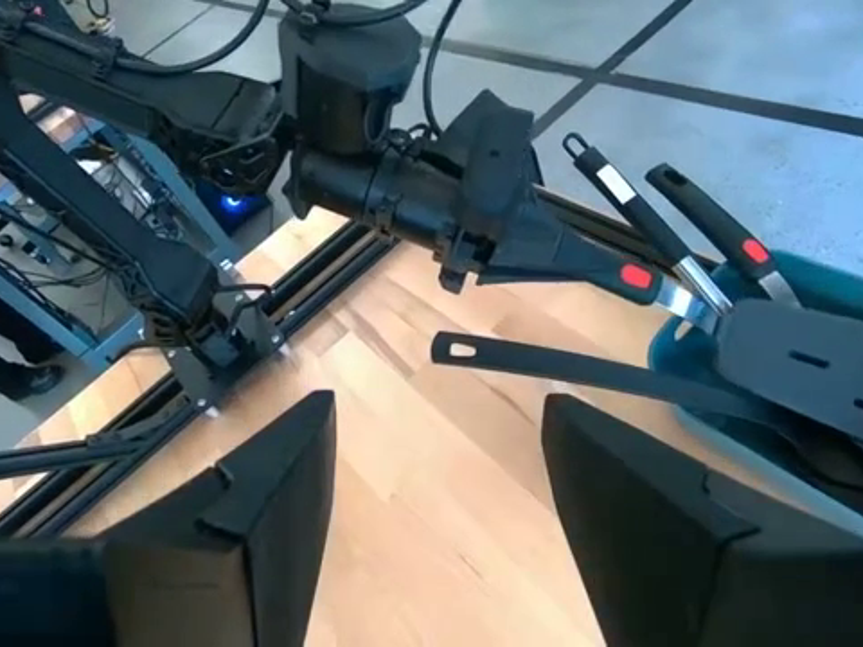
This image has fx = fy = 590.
Query: whats the distance to the slotted turner at x=844, y=367 from the gripper fingers
Result: about 0.380 m
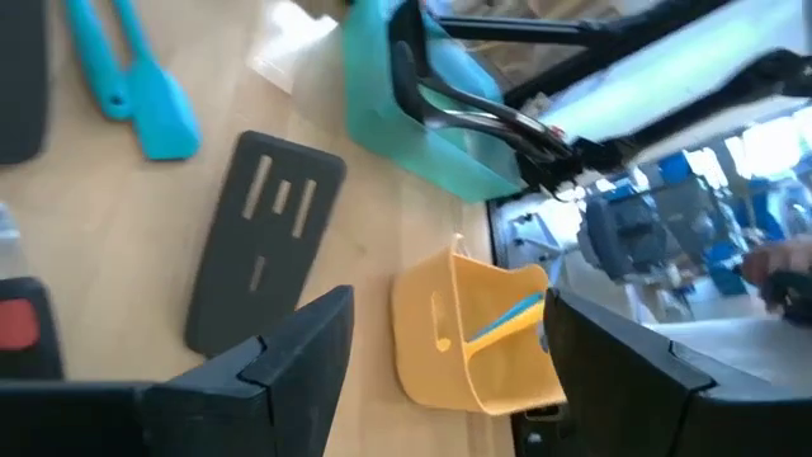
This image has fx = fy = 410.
Query: whats the distance to the slotted turner at x=264, y=241 from the gripper fingers
Result: about 0.185 m
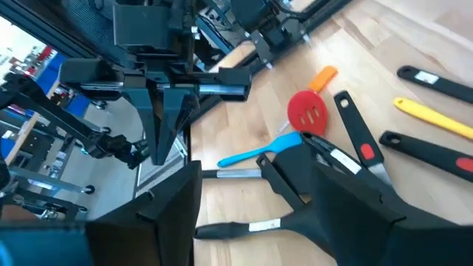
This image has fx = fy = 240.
Query: whats the distance to the blue-handled spatula at x=251, y=154 from the gripper fingers
Result: about 0.390 m
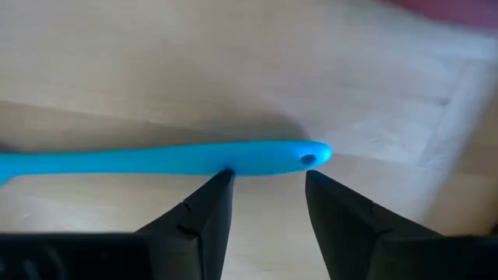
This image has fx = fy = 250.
Query: whats the distance to the blue spatula at x=156, y=159 from the gripper fingers
Result: about 0.050 m
